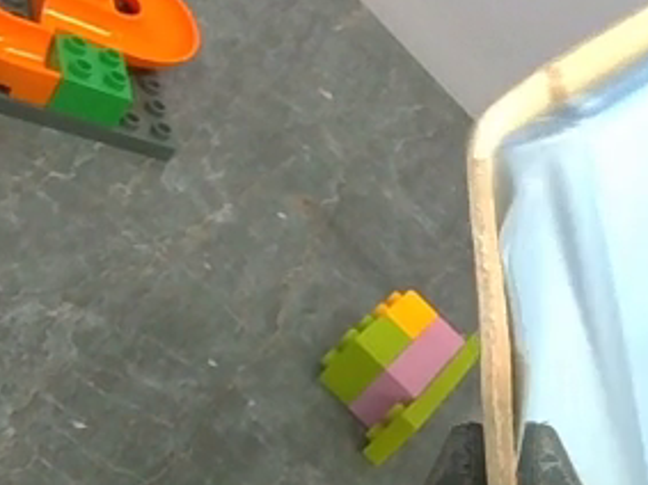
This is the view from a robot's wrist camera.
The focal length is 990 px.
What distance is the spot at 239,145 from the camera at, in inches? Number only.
21.8

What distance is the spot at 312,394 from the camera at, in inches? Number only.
17.9

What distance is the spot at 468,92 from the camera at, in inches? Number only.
31.1

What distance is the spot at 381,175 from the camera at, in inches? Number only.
24.6

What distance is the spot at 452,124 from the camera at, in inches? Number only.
29.0

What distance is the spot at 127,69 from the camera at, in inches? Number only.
20.5

